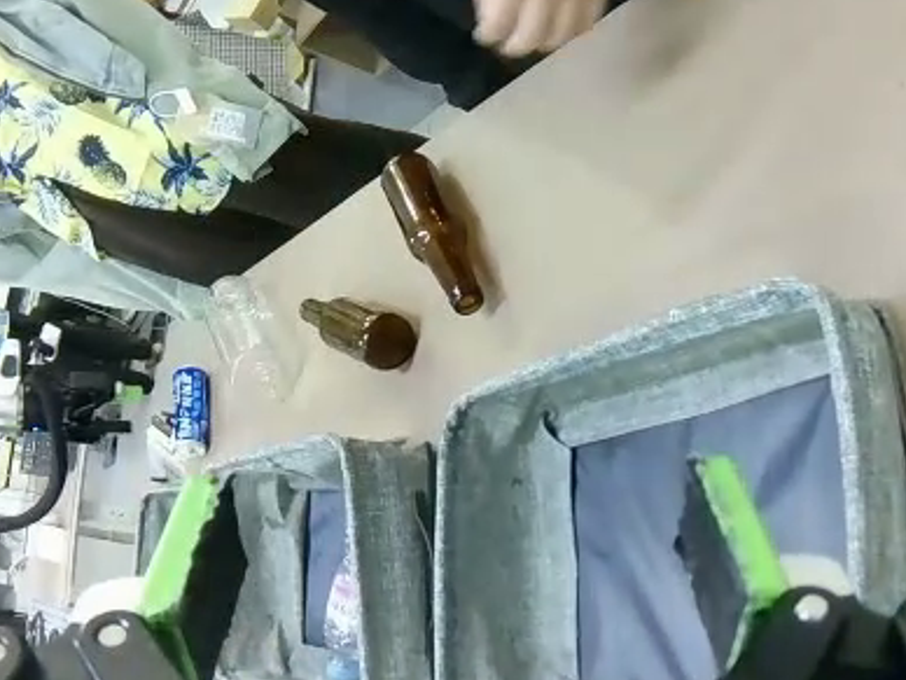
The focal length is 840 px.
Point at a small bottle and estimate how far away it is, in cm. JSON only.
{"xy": [430, 227], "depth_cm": 71.0}
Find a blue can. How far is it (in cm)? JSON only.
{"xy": [192, 384], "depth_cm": 117.7}
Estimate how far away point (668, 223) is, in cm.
53.9
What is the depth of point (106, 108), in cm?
118.5
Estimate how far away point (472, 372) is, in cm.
67.6
